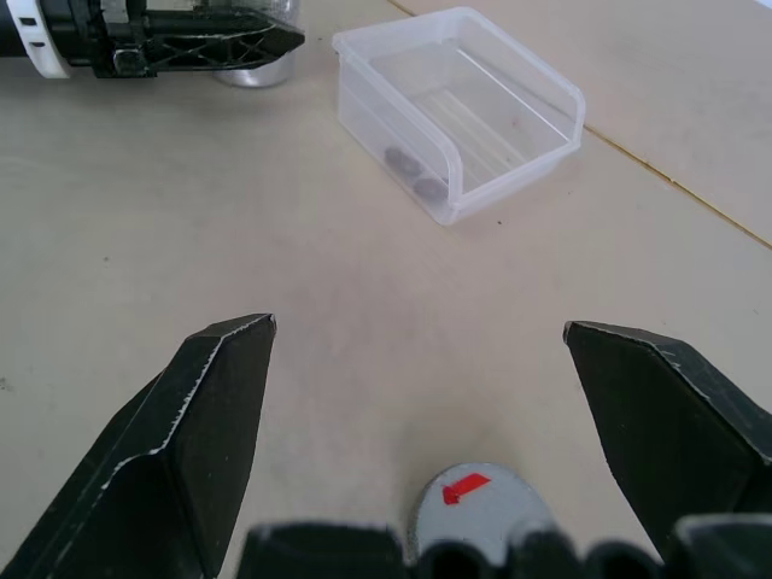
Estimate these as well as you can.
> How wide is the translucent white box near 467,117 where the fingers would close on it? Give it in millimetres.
109 mm
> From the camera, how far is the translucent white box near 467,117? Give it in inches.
11 in
